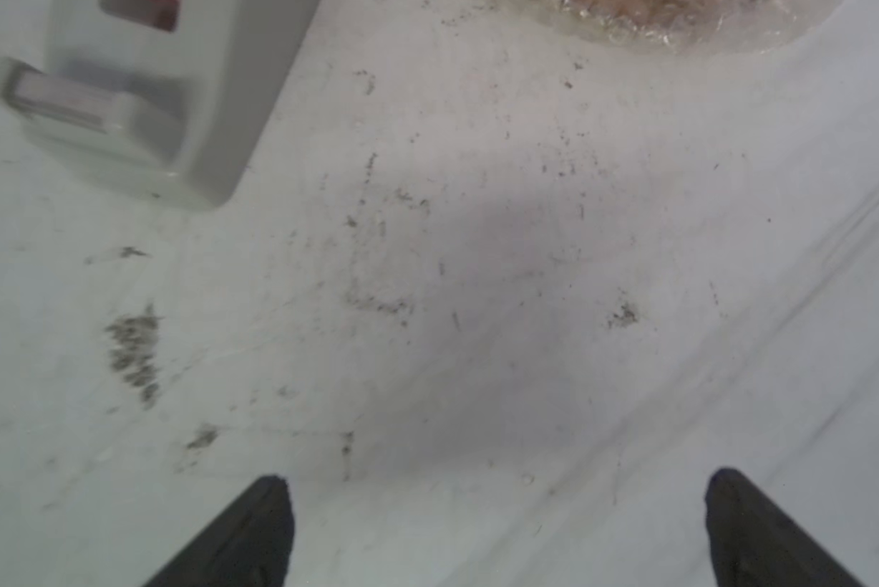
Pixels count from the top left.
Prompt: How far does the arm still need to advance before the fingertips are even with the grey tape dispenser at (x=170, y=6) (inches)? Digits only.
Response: 3.4

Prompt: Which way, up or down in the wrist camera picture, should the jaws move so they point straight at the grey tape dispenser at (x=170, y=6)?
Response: up

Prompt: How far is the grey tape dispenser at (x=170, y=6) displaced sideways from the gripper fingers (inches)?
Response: 3.6 left

